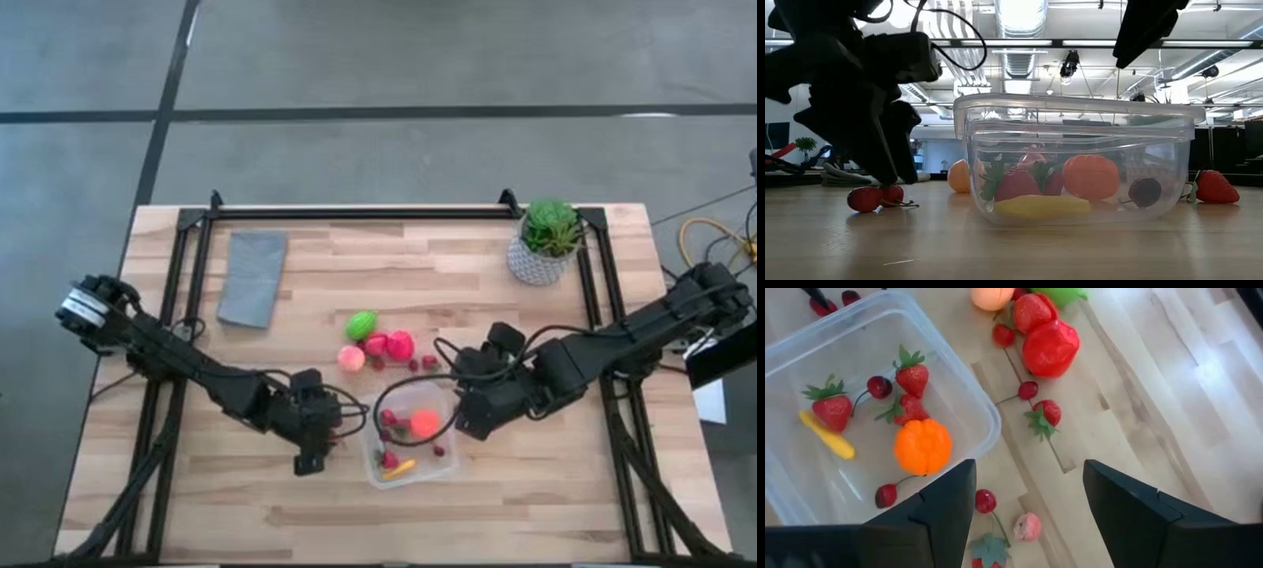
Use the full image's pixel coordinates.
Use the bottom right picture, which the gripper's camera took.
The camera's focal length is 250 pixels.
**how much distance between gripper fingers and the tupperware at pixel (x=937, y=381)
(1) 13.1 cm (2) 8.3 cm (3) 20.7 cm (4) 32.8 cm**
3

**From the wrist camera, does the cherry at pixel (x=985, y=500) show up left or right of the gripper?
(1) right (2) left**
2

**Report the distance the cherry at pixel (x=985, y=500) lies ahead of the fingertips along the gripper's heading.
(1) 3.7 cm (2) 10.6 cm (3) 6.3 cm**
2

